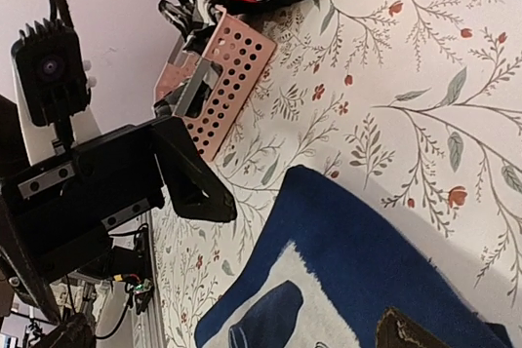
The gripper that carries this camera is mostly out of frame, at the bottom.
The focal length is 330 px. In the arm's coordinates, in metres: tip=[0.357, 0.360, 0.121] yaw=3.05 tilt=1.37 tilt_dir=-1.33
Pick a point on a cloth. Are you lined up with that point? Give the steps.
Cloth: at (292, 328)
Where the gripper would land if lowered vertically: (419, 337)
Gap right in the picture ≈ -0.070 m
Gap up in the picture ≈ 0.026 m
Picture right, in the arm's axes = (cos(yaw), sin(yaw)) = (cos(3.05), sin(3.05)) = (-0.996, 0.091)
Picture up, in the arm's axes = (-sin(yaw), cos(yaw)) = (-0.091, -0.996)
Move = gap right × picture right + gap up × picture up = -0.070 × (-0.996, 0.091) + 0.026 × (-0.091, -0.996) = (0.067, -0.032) m
New position = tip + move = (0.357, 0.360) + (0.067, -0.032) = (0.424, 0.328) m
Length of the move = √(0.067² + (-0.032)²) = 0.074 m
Lined up (within 0.02 m)? 0.074 ≥ 0.02, so no
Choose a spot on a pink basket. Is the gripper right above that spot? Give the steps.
Pink basket: at (238, 47)
Where the gripper would land if lowered vertically: (419, 337)
Gap right in the picture ≈ -0.070 m
Gap up in the picture ≈ 0.346 m
Picture right, in the arm's axes = (cos(yaw), sin(yaw)) = (cos(3.05), sin(3.05)) = (-0.996, 0.091)
Picture up, in the arm's axes = (-sin(yaw), cos(yaw)) = (-0.091, -0.996)
Move = gap right × picture right + gap up × picture up = -0.070 × (-0.996, 0.091) + 0.346 × (-0.091, -0.996) = (0.038, -0.351) m
New position = tip + move = (0.357, 0.360) + (0.038, -0.351) = (0.395, 0.009) m
Length of the move = √(0.038² + (-0.351)²) = 0.353 m
Lined up (within 0.02 m)? 0.353 ≥ 0.02, so no
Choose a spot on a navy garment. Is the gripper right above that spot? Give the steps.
Navy garment: at (368, 269)
Where the gripper would land if lowered vertically: (419, 337)
Gap right in the picture ≈ -0.008 m
Gap up in the picture ≈ 0.041 m
Picture right, in the arm's axes = (cos(yaw), sin(yaw)) = (cos(3.05), sin(3.05)) = (-0.996, 0.091)
Picture up, in the arm's axes = (-sin(yaw), cos(yaw)) = (-0.091, -0.996)
Move = gap right × picture right + gap up × picture up = -0.008 × (-0.996, 0.091) + 0.041 × (-0.091, -0.996) = (0.004, -0.042) m
New position = tip + move = (0.357, 0.360) + (0.004, -0.042) = (0.361, 0.318) m
Length of the move = √(0.004² + (-0.042)²) = 0.042 m
Lined up (within 0.02 m)? 0.042 ≥ 0.02, so no
